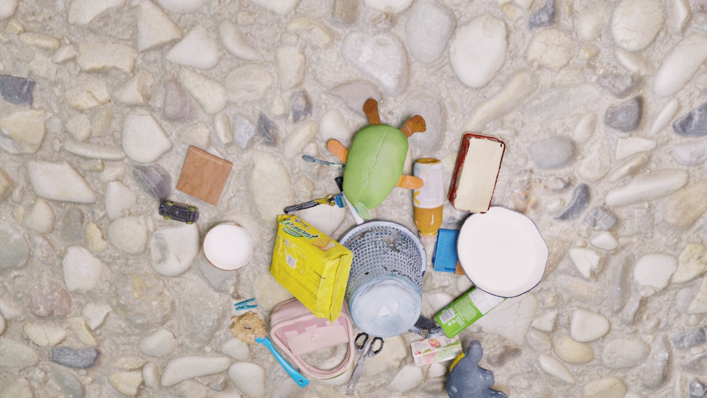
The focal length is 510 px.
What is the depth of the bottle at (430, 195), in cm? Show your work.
Endpoints: (428, 157), (428, 242)
Physical size ≈ 19.0 cm
Size in the image = 242 − 157 = 85 px
Depth = focal length × physical size / size in the image = 510 × 19.0 / 85 = 114.0 cm
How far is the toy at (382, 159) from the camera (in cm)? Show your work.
Endpoints: (368, 99), (368, 220)
Physical size ≈ 26.1 cm
Size in the image = 220 − 99 = 121 px
Depth = focal length × physical size / size in the image = 510 × 26.1 / 121 = 110.0 cm
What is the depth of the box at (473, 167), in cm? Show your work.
Endpoints: (484, 134), (465, 211)
Physical size ≈ 17.5 cm
Size in the image = √((484 − 465)² + (211 − 134)²) = 79 px
Depth = focal length × physical size / size in the image = 510 × 17.5 / 79 = 113.0 cm
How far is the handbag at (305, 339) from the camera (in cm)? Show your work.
Endpoints: (271, 337), (353, 338)
Physical size ≈ 20.4 cm
Size in the image = √((353 − 271)² + (338 − 337)²) = 82 px
Depth = focal length × physical size / size in the image = 510 × 20.4 / 82 = 126.9 cm
